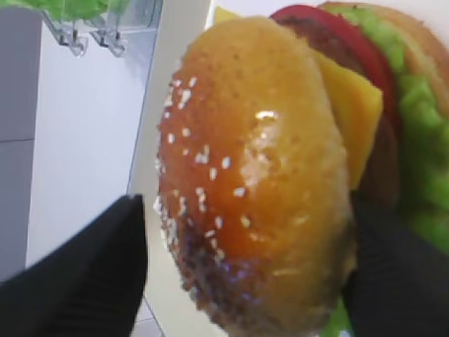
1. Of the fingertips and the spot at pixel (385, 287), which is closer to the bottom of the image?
the spot at pixel (385, 287)
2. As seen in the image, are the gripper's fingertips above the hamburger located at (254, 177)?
no
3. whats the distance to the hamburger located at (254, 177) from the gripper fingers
0.031 metres
